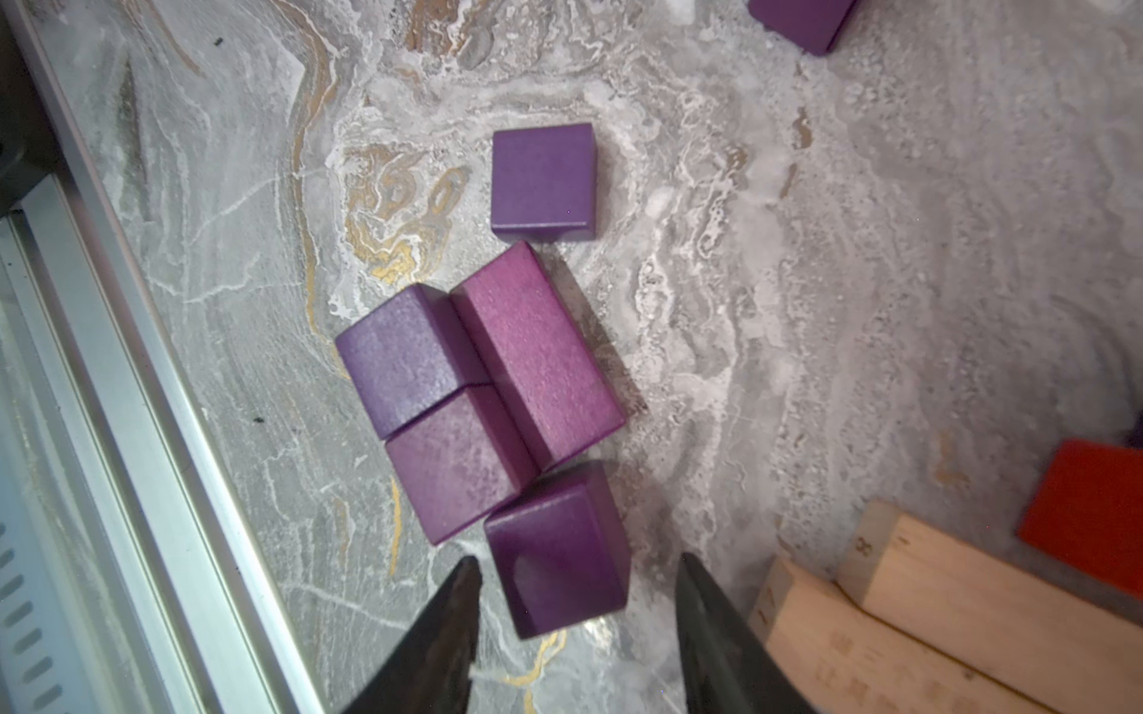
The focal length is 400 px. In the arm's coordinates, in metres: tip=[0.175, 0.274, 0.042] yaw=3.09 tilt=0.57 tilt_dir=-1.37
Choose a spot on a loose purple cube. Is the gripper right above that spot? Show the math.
Loose purple cube: pixel (556, 550)
Going straight down, the gripper lands at: (576, 573)
Offset right in the image ≈ -0.005 m
Offset up in the image ≈ 0.005 m
Image right, in the arm's axes = (cos(yaw), sin(yaw)) = (cos(3.09), sin(3.09)) = (-0.999, 0.052)
Image up, in the arm's axes = (-sin(yaw), cos(yaw)) = (-0.052, -0.999)
Move = offset right × image right + offset up × image up = -0.005 × (-0.999, 0.052) + 0.005 × (-0.052, -0.999) = (0.005, -0.005) m
New position = tip + move = (0.175, 0.274) + (0.005, -0.005) = (0.180, 0.269) m
Length of the move = √(0.005² + (-0.005)²) = 0.007 m
Lined up (within 0.02 m)? 0.007 < 0.02, so yes
